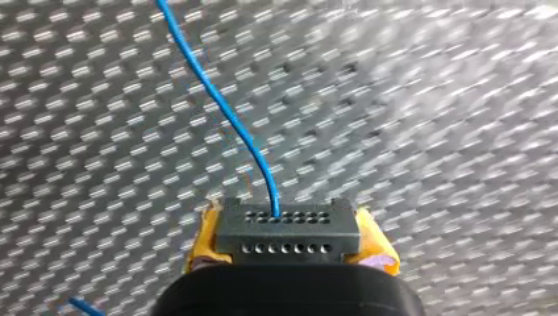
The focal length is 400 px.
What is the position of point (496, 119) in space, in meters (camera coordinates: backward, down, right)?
(-0.241, -0.030, 0.131)

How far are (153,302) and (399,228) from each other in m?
0.19

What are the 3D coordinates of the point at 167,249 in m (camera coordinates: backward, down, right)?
(-0.287, 0.058, -0.082)

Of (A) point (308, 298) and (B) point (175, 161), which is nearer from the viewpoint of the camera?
(A) point (308, 298)

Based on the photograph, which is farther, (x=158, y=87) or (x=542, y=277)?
(x=542, y=277)

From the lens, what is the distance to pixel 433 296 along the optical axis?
0.29m

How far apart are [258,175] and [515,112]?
0.532 ft

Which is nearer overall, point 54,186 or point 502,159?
point 502,159

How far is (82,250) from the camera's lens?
0.952 feet

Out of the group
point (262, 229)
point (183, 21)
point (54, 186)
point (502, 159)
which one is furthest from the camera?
point (54, 186)

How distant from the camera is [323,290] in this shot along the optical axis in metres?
0.08

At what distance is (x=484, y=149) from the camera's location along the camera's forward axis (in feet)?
0.82

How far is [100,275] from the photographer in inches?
11.71

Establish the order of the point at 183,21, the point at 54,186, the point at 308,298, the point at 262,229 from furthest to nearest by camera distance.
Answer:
the point at 54,186 > the point at 183,21 > the point at 262,229 > the point at 308,298

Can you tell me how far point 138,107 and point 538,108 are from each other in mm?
244

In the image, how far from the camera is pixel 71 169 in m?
0.27

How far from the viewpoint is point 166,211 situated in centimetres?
27.6

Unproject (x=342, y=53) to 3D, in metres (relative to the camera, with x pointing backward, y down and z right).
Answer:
(-0.232, -0.068, 0.036)

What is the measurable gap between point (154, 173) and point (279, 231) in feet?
0.58

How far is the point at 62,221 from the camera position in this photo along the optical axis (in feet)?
0.93

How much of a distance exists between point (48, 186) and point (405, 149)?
0.24 m

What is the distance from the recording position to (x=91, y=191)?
27.2 cm

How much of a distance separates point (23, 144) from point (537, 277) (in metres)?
0.36
